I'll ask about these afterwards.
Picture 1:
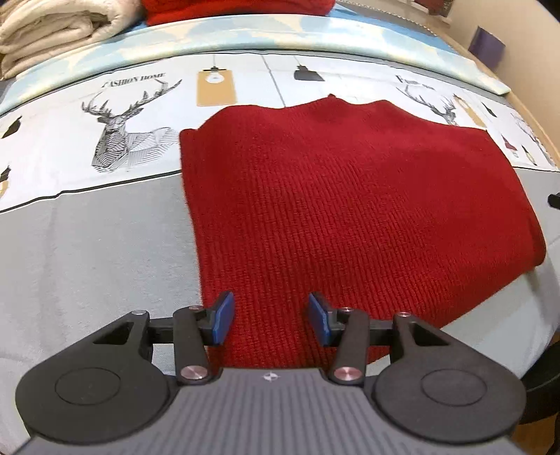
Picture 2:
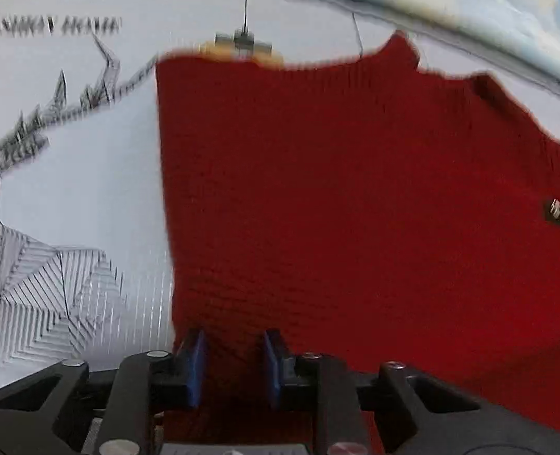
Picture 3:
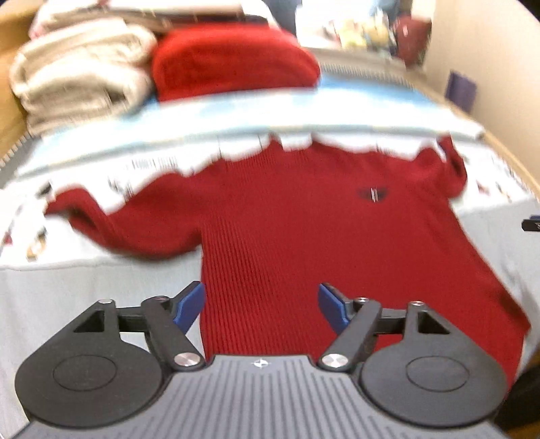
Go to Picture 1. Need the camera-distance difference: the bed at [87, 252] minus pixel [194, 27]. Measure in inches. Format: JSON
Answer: {"result_in": -11.3}
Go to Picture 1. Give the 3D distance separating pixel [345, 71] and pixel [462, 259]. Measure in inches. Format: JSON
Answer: {"result_in": 17.2}
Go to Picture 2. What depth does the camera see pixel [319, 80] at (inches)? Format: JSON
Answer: {"result_in": 9.6}
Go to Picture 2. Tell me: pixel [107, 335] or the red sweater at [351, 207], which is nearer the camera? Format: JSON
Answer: {"result": "pixel [107, 335]"}
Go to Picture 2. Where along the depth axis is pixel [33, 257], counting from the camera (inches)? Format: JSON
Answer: {"result_in": 6.9}
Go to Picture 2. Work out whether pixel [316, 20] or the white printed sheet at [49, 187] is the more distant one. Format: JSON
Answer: {"result": "pixel [316, 20]"}
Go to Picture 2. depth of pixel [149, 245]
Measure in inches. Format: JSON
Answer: {"result_in": 7.7}
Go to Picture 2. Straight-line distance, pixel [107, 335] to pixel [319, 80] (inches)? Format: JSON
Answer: {"result_in": 7.9}
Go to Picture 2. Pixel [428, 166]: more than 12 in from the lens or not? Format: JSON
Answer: {"result": false}
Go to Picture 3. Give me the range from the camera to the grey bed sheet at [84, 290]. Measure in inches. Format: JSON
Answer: {"result_in": 11.7}
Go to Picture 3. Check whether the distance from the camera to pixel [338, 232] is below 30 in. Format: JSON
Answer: {"result": true}
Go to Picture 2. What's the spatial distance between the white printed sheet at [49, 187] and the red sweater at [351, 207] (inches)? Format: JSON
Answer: {"result_in": 6.6}
